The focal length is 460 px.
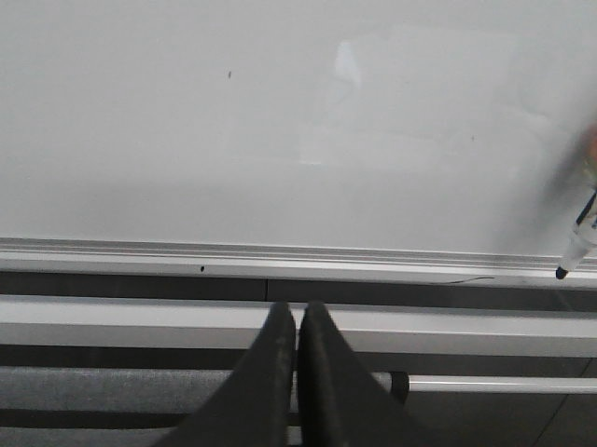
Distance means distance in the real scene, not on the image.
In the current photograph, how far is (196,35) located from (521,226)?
16.8cm

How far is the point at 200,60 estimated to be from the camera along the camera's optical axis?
0.562 feet

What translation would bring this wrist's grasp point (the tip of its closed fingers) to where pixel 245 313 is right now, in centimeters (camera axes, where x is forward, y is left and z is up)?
(13.1, 2.8, -2.5)

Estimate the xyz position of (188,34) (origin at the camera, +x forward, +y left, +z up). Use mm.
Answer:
(166, 40, 61)

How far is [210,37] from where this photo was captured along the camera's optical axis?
167 mm

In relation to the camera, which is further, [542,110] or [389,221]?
[389,221]

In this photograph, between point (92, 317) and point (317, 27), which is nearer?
point (317, 27)

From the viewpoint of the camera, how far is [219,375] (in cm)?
27.4

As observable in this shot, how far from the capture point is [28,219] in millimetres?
207

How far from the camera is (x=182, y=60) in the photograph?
0.171m

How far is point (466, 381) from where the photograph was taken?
28.8 centimetres

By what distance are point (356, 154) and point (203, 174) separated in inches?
2.60

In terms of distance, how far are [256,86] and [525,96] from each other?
107mm

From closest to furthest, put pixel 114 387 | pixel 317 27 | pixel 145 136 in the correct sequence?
pixel 317 27 < pixel 145 136 < pixel 114 387

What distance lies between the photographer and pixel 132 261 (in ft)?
0.721

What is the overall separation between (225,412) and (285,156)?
0.446 feet

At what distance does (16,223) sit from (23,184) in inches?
0.89

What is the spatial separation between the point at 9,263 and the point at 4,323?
0.139 ft

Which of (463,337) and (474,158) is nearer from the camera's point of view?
(474,158)

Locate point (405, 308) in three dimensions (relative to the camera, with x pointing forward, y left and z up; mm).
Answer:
(248, -57, -56)

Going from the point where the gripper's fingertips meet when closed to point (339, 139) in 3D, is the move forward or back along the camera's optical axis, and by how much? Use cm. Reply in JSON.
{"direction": "forward", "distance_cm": 7.4}

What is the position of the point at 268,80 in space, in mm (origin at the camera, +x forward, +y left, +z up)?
(176, 12, 48)

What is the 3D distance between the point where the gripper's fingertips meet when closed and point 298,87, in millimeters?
100

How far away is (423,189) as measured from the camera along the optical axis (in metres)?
0.206

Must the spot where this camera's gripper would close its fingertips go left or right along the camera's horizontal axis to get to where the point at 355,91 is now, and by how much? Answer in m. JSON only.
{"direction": "right", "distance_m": 0.023}

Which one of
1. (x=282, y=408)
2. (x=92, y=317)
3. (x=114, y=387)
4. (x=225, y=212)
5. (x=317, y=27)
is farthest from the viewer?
(x=114, y=387)

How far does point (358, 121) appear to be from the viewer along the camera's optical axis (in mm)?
187
